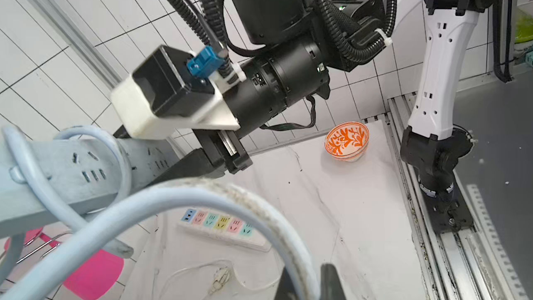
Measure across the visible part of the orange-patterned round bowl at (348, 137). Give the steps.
Physical span ≈ 10.5 cm
Opposite edges: (325, 138), (367, 144)
Span in pixels = sqrt((367 - 325)^2 + (144 - 138)^2) = 42 px
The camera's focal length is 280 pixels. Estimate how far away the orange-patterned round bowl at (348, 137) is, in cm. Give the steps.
Depth = focal length * physical span / span in pixels = 280 * 10.5 / 42 = 70.0 cm
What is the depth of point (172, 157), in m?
0.264
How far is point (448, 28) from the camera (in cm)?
42.5
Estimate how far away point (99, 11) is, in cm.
66.8
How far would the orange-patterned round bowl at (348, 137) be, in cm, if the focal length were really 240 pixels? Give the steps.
Depth = focal length * physical span / span in pixels = 240 * 10.5 / 42 = 60.0 cm
